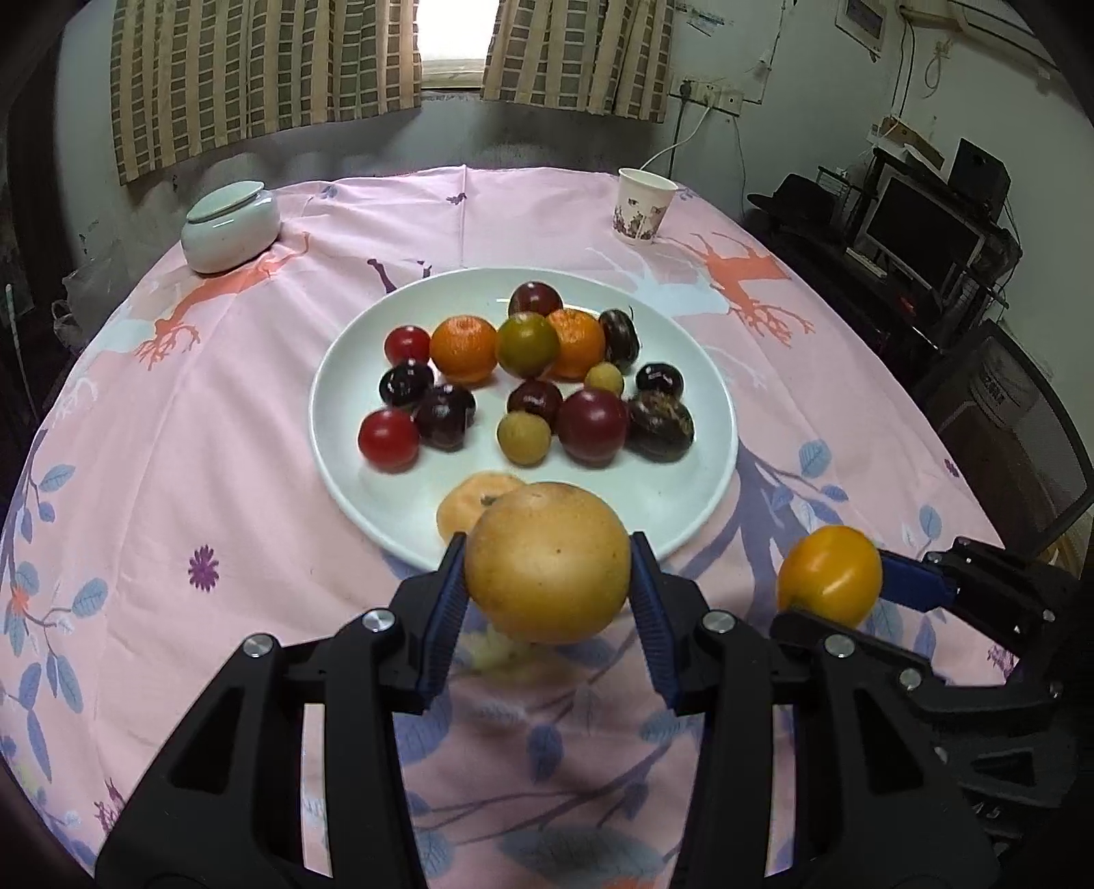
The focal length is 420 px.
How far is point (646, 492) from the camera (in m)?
0.23
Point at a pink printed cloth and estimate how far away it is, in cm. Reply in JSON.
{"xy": [206, 479], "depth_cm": 20.0}
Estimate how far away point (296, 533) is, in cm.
19.2
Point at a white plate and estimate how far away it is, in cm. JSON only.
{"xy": [356, 479], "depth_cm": 19.9}
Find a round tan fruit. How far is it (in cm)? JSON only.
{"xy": [548, 561], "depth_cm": 9.8}
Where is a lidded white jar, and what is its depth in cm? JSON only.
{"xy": [231, 226], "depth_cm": 33.2}
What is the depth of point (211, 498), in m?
0.19
